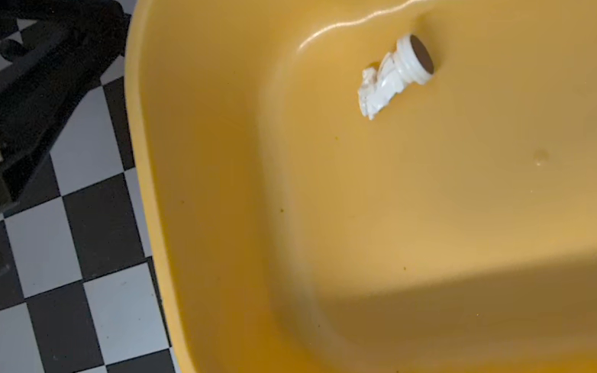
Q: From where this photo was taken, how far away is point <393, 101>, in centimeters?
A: 20.7
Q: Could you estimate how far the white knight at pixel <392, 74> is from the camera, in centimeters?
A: 19.6
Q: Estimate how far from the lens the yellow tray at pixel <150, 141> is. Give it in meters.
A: 0.183
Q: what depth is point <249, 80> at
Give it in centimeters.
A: 22.3
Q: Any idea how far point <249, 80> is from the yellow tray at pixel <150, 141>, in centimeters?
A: 5.5
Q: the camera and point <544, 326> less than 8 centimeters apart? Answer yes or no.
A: No.
